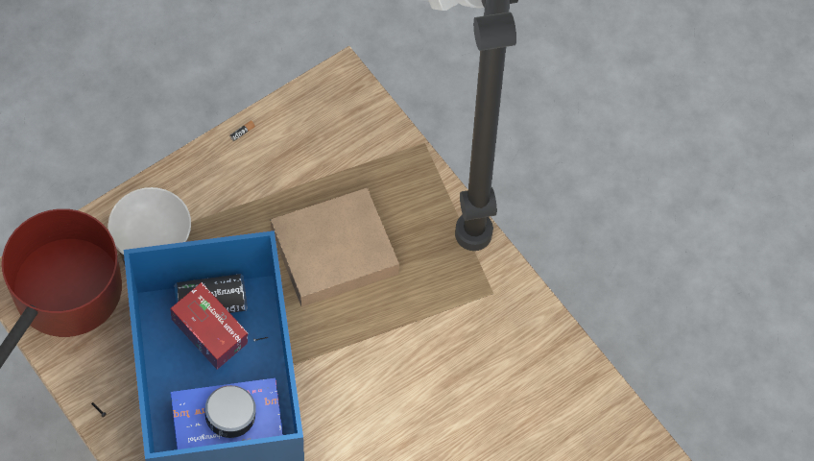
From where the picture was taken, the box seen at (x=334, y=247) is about 11.3 ft away.
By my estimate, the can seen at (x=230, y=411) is 10.5 ft from the camera.
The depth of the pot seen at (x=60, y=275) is 11.3 ft.
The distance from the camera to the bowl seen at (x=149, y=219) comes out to 11.4 ft.
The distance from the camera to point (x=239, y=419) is 10.5 ft.
